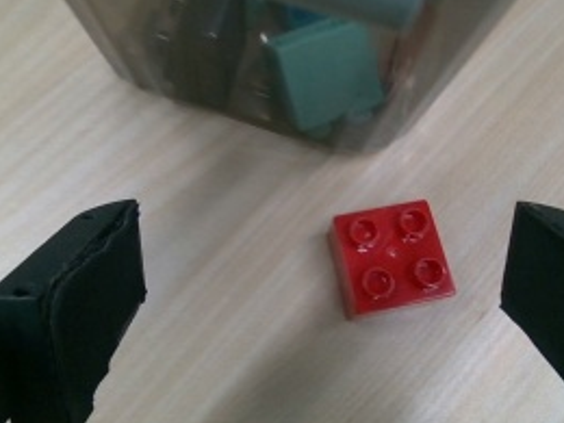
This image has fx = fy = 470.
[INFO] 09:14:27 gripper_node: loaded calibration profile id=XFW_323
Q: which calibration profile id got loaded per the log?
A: The loaded calibration profile id is XFW_323.
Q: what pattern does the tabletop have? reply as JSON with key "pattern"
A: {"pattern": "wood grain"}
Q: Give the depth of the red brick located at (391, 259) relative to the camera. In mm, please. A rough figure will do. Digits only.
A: 147
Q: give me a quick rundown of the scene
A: A red toy building brick sits on a pale wood-look surface between two black gripper fingers. Behind it is a see-through container holding teal and dark items.
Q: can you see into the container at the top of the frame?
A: Yes, its side is see-through.
